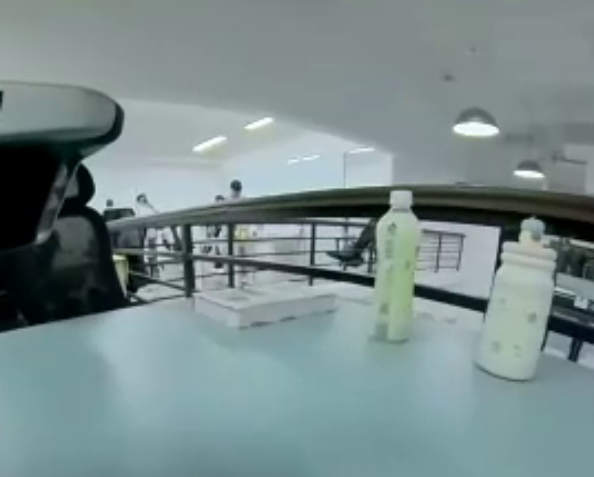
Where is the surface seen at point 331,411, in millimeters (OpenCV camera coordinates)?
(38, 161, 295)

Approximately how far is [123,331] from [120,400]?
0.256 m

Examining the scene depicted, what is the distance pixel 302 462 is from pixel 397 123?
5555 mm

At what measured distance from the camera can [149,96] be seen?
126.98 inches

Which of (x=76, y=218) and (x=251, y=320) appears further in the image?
(x=76, y=218)

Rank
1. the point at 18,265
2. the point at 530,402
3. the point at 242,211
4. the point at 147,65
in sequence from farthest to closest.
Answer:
the point at 147,65, the point at 242,211, the point at 18,265, the point at 530,402

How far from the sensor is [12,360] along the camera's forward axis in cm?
37.4

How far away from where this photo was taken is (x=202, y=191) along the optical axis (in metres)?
7.019

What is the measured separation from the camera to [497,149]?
6.596 m

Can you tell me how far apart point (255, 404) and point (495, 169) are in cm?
798.5

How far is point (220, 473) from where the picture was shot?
0.194m

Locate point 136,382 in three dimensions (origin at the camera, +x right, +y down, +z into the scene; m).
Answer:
(-0.184, 0.157, 0.330)

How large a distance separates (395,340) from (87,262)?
0.851 m

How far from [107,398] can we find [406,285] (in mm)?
429

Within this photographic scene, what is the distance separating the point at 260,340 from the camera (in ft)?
1.604

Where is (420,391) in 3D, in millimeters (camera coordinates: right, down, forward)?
(143, 159, 344)

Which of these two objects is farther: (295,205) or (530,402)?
(295,205)

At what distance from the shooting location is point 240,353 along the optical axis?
434 millimetres

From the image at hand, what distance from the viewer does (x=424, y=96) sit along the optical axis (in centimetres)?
502.4

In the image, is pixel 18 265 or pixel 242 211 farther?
pixel 242 211

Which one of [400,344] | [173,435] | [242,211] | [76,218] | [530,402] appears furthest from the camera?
[242,211]

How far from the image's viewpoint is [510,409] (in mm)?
312

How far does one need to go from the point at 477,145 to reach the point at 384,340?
686.7 cm
